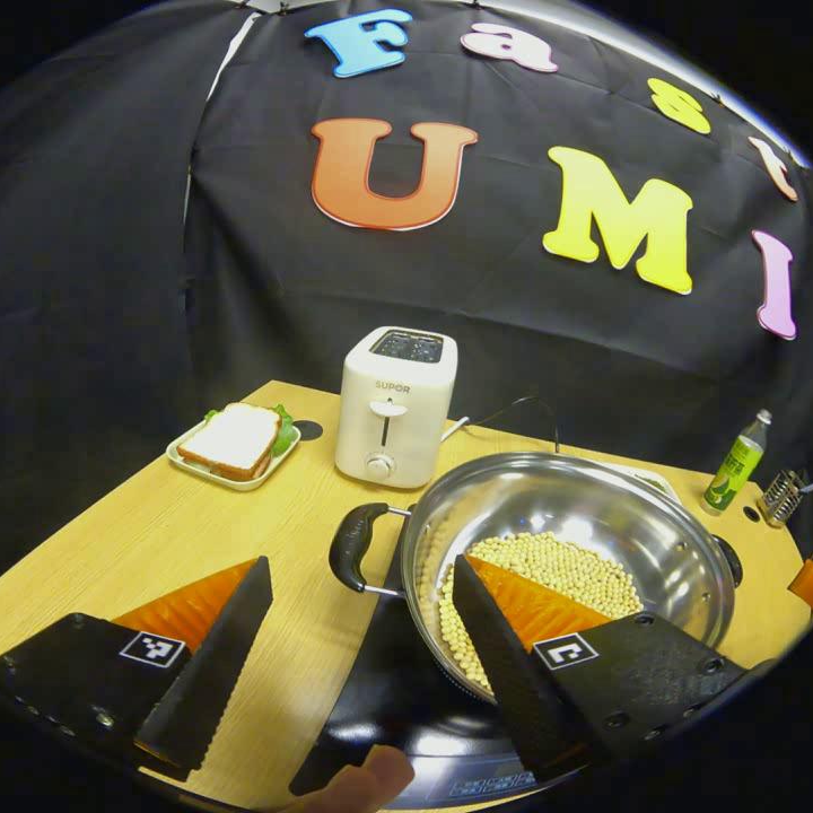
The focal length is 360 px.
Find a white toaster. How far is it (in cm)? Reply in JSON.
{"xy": [399, 376], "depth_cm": 36.2}
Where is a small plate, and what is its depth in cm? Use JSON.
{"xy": [198, 470], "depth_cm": 37.2}
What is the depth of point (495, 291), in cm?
59.8
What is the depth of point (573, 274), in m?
0.56
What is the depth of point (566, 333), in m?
0.60
